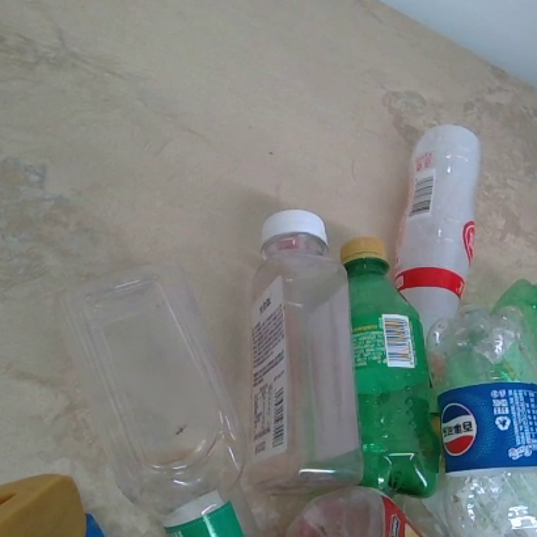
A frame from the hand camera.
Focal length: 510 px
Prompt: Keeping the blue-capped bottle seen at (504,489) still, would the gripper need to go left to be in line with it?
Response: no

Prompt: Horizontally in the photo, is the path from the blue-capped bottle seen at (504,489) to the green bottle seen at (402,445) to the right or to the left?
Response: left

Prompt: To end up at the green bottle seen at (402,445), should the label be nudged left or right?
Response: left

